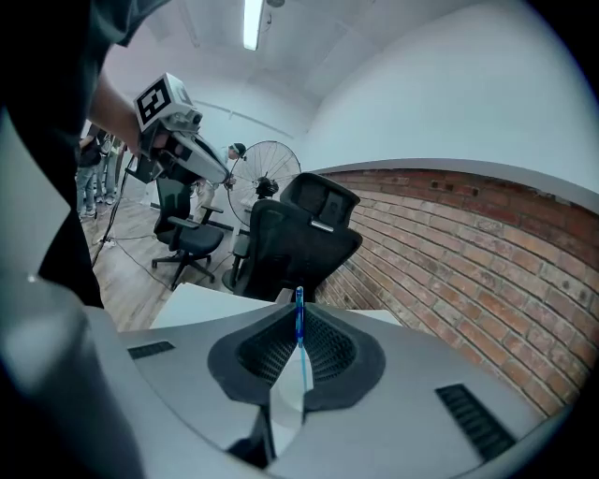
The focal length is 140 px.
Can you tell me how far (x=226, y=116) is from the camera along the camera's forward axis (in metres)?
1.939

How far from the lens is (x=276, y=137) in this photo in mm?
2306

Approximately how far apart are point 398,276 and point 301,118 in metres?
3.070

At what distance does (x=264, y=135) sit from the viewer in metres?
2.242

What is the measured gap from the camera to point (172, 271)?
3.741 feet

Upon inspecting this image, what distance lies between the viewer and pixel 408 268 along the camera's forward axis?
0.540 meters

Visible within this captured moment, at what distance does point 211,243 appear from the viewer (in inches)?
44.48

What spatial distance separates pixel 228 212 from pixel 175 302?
2320mm

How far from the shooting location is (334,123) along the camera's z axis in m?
1.397

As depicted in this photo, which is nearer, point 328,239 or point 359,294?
point 328,239

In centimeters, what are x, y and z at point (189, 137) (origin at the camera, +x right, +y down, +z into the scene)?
(-16.5, -15.0, 15.5)

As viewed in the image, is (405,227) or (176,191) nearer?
(405,227)

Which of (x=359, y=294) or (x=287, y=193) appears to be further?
(x=359, y=294)

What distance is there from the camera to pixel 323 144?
152.7 centimetres

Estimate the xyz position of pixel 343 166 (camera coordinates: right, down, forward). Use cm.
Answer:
(36.2, -57.5, 105.9)

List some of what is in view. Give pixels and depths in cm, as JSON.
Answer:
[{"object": "thin blue stick", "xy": [300, 328], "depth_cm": 10.0}]

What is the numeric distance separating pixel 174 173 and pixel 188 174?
3.1 cm

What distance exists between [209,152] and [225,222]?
94.88 inches
